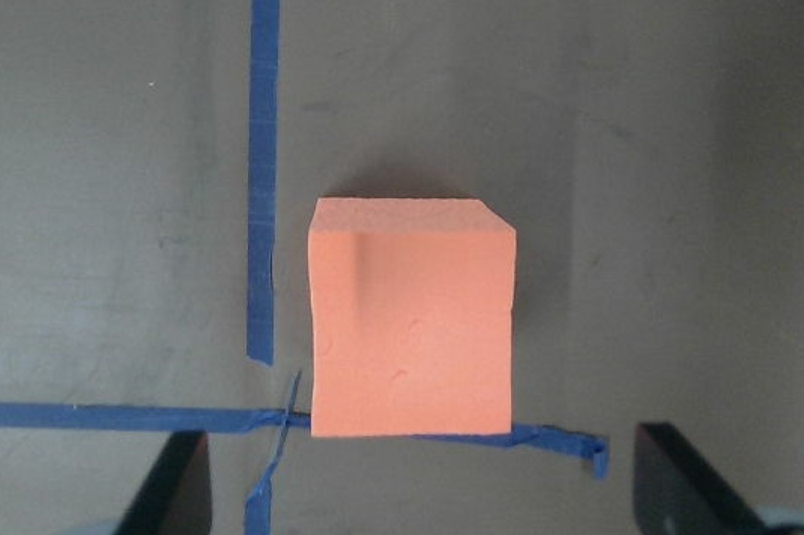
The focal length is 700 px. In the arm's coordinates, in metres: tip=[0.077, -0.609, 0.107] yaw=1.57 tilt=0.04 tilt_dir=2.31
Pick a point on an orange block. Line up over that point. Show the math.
Orange block: pixel (411, 275)
Where the gripper would land: (404, 379)
Error right in the image ≈ 0.003 m
Error up in the image ≈ 0.031 m
Image right, in the arm's axes = (cos(yaw), sin(yaw)) = (cos(1.57), sin(1.57)) = (0.001, 1.000)
Image up, in the arm's axes = (-sin(yaw), cos(yaw)) = (-1.000, 0.001)
Move = error right × image right + error up × image up = 0.003 × (0.001, 1.000) + 0.031 × (-1.000, 0.001) = (-0.031, 0.003) m
New position = tip + move = (0.077, -0.609) + (-0.031, 0.003) = (0.046, -0.606) m
Length of the move = √((-0.031)² + 0.003²) = 0.031 m
Lined up before moving (within 0.02 m)? 0.031 ≥ 0.02, so no
